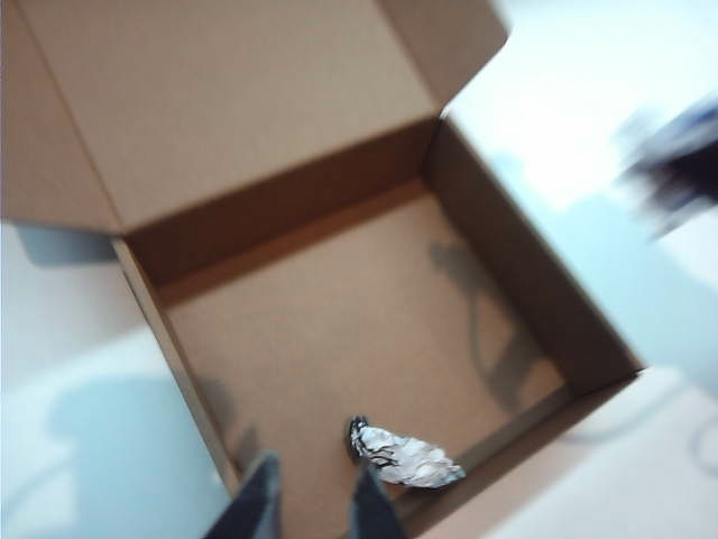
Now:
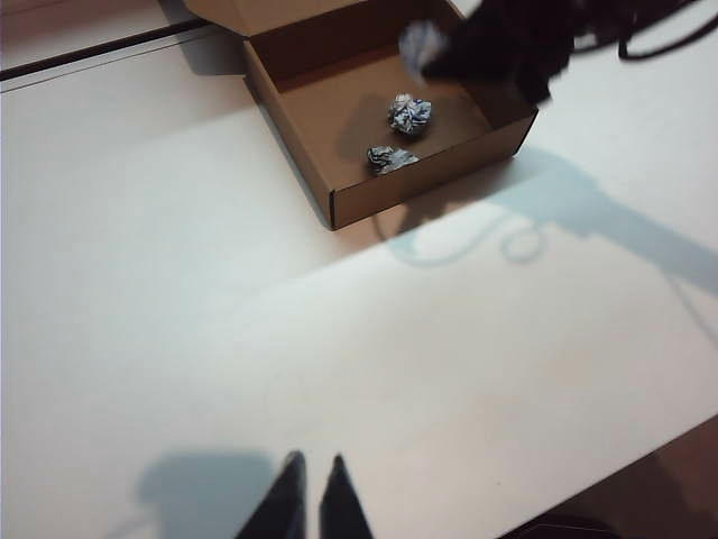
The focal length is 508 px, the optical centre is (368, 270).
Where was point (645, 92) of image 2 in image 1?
out of view
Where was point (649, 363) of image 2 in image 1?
out of view
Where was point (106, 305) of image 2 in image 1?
out of view
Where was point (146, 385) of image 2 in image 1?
out of view
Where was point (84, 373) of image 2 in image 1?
out of view
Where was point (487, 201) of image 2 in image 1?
[553, 495]
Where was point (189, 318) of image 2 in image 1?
out of view
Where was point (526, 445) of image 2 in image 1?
out of view
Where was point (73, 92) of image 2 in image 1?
out of view
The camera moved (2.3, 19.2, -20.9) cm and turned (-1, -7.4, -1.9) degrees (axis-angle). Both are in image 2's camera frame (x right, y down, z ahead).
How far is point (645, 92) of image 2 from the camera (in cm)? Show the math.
In image 1: out of view, so can't triangulate
Estimated depth ≈ 55.2 cm
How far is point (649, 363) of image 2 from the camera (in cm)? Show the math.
In image 1: out of view, so can't triangulate
Estimated depth ≈ 42.6 cm
